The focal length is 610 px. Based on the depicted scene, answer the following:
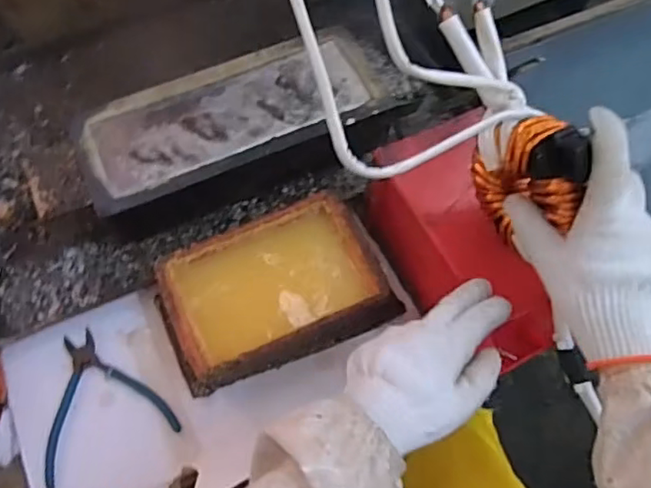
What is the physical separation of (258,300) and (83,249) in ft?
0.682

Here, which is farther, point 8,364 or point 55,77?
point 55,77

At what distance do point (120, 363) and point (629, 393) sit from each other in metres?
0.455

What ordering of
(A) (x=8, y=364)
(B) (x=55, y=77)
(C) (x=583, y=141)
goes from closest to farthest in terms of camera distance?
(C) (x=583, y=141) < (A) (x=8, y=364) < (B) (x=55, y=77)

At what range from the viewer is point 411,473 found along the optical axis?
62.5 centimetres

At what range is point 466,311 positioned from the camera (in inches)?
18.23

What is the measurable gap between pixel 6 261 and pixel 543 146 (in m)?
0.557

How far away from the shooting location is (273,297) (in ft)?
2.395

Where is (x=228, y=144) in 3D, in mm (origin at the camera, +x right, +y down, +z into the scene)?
(-105, -109, 646)

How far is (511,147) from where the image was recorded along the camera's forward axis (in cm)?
47.5

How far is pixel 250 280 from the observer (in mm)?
719

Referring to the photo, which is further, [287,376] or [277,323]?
[277,323]

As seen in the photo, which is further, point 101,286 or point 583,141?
point 101,286

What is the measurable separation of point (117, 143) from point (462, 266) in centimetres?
37.7

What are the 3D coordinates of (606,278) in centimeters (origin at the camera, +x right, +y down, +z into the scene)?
(18.7, 2.2, 41.8)

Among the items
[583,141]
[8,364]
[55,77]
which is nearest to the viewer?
[583,141]

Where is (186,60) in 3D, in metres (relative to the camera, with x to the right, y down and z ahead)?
(-0.187, -0.247, 0.793)

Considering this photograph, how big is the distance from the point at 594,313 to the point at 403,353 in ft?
0.427

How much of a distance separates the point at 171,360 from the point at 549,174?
397 millimetres

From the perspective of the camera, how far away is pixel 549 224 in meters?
0.455

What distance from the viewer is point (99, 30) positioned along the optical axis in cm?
82.4

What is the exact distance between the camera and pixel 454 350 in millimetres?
433

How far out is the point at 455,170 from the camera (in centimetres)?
59.4
